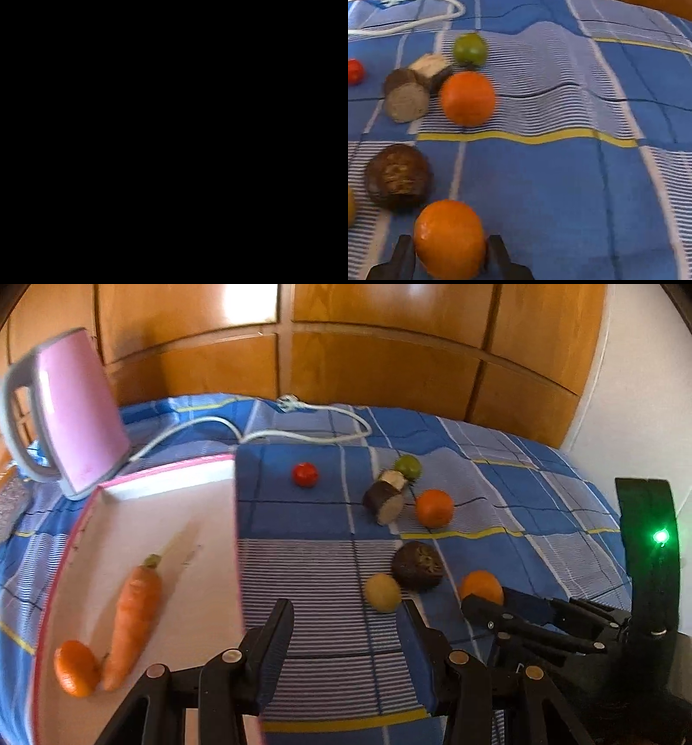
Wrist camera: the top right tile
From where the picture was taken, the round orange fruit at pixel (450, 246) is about 10 centimeters away.
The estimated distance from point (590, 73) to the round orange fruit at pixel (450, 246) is 20 centimeters.
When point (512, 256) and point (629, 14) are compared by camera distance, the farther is point (629, 14).
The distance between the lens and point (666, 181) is 16 centimeters.
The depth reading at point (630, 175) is 17 centimeters.
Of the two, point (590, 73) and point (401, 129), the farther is point (590, 73).
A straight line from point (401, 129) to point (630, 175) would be 17 centimeters long.
